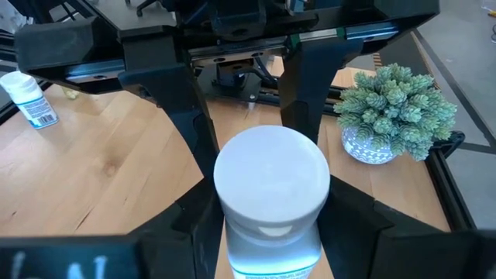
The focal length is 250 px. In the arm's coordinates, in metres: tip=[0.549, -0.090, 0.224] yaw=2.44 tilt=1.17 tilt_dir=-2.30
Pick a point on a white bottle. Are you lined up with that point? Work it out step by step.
White bottle: pixel (19, 84)
Spot straight below the gripper: (271, 182)
Gap right in the picture ≈ -0.341 m
Gap up in the picture ≈ 0.252 m
Picture right, in the arm's axes = (cos(yaw), sin(yaw)) = (cos(2.44), sin(2.44)) = (-0.764, 0.645)
Picture up, in the arm's axes = (-sin(yaw), cos(yaw)) = (-0.645, -0.764)
Move = gap right * picture right + gap up * picture up = -0.341 * (-0.764, 0.645) + 0.252 * (-0.645, -0.764) = (0.098, -0.412) m
New position = tip + move = (0.549, -0.090) + (0.098, -0.412) = (0.647, -0.502) m
Length of the move = sqrt(0.098^2 + (-0.412)^2) = 0.423 m
Lined up (within 0.02 m)? 0.423 >= 0.02, so no
